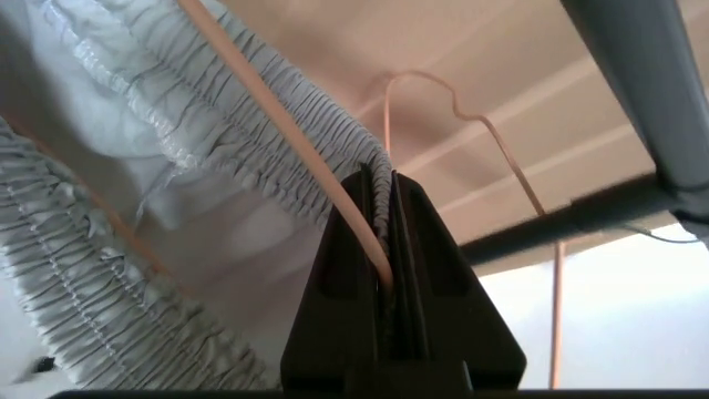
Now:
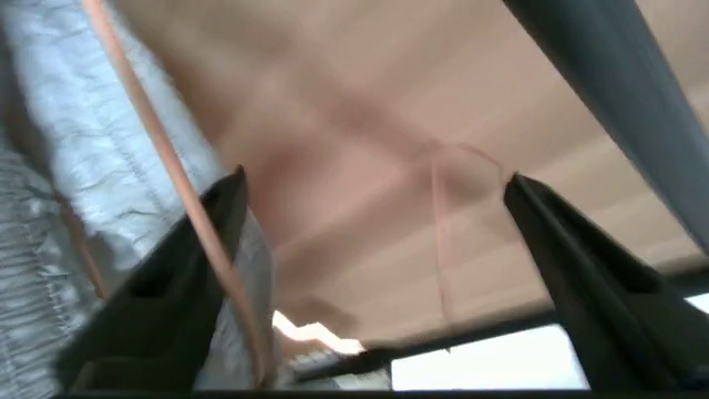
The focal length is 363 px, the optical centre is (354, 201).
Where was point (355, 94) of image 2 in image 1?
[296, 21]
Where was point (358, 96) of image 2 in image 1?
[300, 24]
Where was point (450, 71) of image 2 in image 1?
out of view
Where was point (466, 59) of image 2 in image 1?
out of view
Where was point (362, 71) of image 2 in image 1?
out of view
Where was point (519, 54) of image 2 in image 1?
out of view
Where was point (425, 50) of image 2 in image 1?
out of view
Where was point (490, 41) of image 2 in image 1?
out of view
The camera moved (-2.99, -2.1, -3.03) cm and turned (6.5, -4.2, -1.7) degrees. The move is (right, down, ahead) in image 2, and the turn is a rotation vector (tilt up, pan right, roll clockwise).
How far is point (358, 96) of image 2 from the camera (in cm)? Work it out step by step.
Match in image 1: (300, 24)
Lens distortion: small
Without the rotation = (300, 24) rotated by (-6.5, 4.2, 1.7) degrees = (333, 73)
Disparity in x = 333 - 358 = -25 px
Pixels from centre = 333 - 354 = -21 px
Depth = (focal length × move right - pixels from centre × move ahead) / disparity = (363 × (-2.99) - (-21) × (-3.03)) / (-25) = (-1085.37 - 63.63) / (-25) = -1149 / (-25) = 46.0 cm
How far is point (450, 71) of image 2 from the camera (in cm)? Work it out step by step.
Match in image 1: out of view, so can't triangulate
Estimated depth ≈ 41.5 cm
